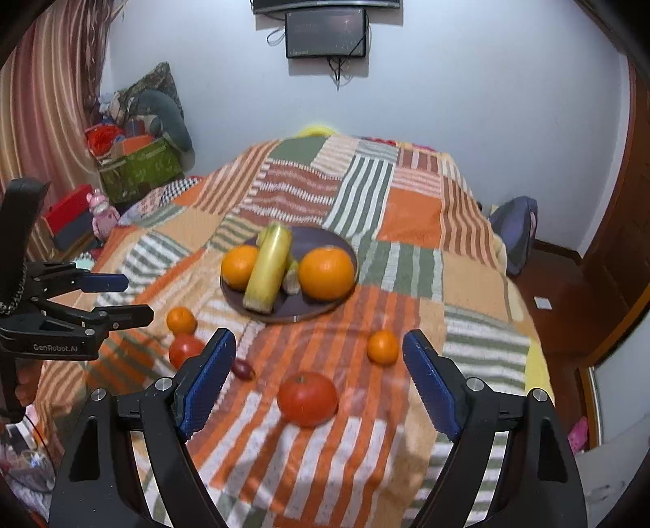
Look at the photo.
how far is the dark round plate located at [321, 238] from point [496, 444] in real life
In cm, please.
They're about 36.6 cm apart.
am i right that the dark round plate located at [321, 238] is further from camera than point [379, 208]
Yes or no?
no
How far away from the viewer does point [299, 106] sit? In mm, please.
Somewhere near 1143 mm.
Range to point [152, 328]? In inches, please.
That's 10.8 in.
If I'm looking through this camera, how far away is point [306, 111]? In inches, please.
Approximately 45.5 in.
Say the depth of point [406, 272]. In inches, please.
Roughly 13.3 in.
